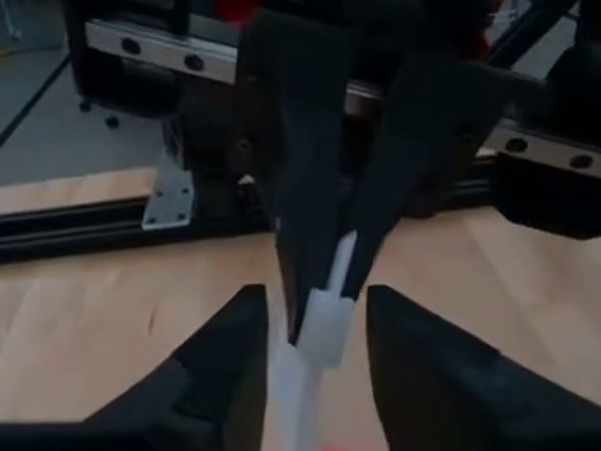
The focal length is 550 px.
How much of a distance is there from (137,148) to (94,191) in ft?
6.711

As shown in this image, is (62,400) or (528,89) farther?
(62,400)

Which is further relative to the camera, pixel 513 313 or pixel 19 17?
pixel 19 17

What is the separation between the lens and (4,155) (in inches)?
105.22

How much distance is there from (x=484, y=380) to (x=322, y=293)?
5.9 centimetres

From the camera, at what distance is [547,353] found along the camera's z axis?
40.9 cm

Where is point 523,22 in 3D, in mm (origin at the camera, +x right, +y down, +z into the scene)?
(199, -181, 500)

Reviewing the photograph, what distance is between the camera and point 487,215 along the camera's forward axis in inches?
22.18

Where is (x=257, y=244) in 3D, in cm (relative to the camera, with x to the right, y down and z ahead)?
(-4.3, 1.8, 54.9)

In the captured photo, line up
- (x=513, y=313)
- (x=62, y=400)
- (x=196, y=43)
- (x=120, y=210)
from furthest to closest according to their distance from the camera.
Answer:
(x=120, y=210)
(x=513, y=313)
(x=62, y=400)
(x=196, y=43)

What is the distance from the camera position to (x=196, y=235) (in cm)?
55.9

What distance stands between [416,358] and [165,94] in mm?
139

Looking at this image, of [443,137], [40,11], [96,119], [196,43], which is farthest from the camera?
[40,11]

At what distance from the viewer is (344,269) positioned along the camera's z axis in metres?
0.127

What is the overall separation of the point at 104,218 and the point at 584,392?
466mm

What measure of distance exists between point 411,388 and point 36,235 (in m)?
0.572

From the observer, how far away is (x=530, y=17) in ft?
1.631

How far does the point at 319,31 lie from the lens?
0.146 meters

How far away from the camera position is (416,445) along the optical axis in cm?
8.1

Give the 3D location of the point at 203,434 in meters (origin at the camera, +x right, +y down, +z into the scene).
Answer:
(-0.009, 0.019, 0.050)

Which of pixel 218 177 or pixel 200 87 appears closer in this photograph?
pixel 200 87

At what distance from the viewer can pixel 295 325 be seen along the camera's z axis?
12.5cm
